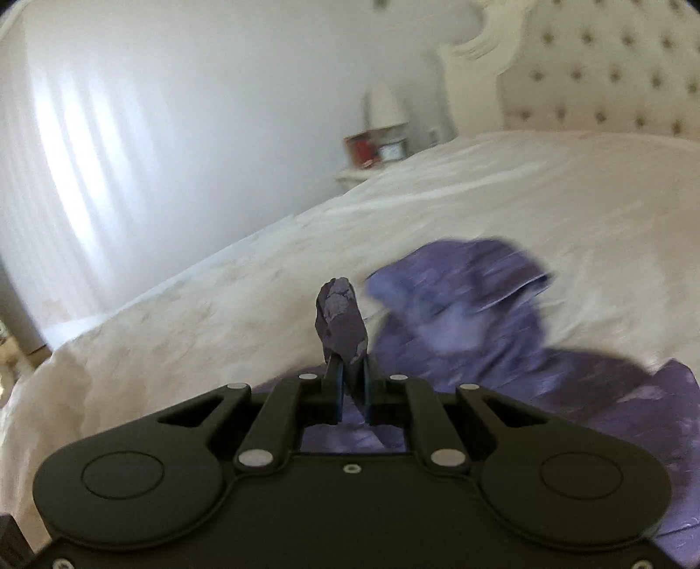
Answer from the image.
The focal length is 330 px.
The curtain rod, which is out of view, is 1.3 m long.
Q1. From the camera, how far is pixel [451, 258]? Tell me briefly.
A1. Roughly 43.5 cm.

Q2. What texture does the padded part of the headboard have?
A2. It is tufted, with rows of small button-like dimples.

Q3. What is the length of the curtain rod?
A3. The curtain rod is 1.3 m long.

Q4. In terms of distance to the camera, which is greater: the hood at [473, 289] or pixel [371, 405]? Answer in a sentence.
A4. My answer is the hood at [473, 289].

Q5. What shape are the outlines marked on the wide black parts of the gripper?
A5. The outlines are oval.

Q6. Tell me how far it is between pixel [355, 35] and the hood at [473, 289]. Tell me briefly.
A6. Roughly 171.1 cm.

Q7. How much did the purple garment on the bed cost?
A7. I can't tell what the garment cost from the photo.

